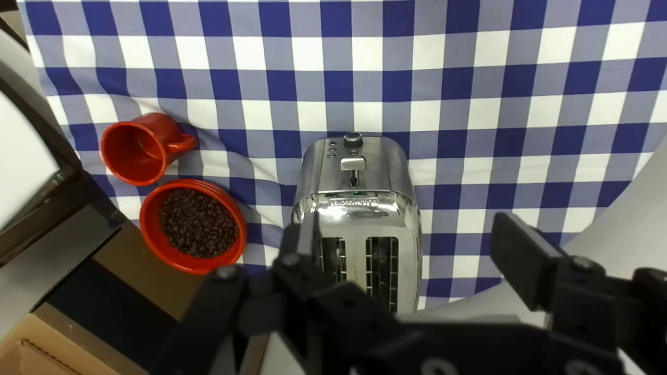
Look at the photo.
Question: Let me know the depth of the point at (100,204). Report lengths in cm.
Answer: 115.6 centimeters

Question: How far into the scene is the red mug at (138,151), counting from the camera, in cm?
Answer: 57.0 centimeters

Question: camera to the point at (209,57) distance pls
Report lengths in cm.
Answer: 52.9 centimeters

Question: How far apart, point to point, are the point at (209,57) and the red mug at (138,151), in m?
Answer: 0.179 meters

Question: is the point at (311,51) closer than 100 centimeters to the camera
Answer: yep

